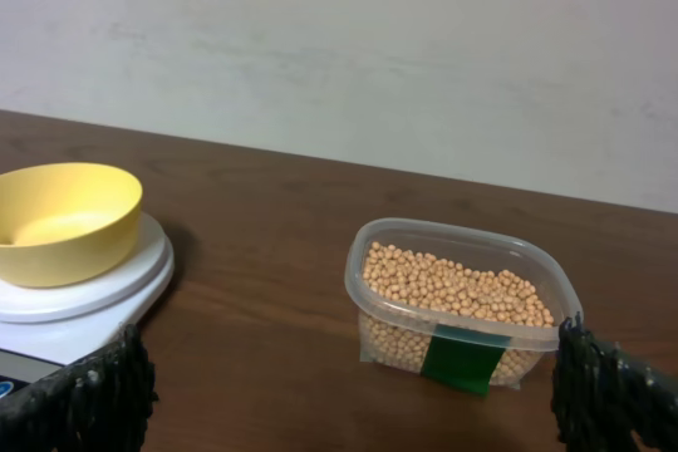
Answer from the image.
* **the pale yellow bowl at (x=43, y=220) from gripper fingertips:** 0.324 m
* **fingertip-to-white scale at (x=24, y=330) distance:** 0.265 m
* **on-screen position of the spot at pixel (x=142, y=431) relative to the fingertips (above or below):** below
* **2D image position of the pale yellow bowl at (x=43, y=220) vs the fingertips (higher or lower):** higher
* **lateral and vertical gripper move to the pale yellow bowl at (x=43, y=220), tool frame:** left 0.237 m; down 0.057 m
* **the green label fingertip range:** 0.194 m
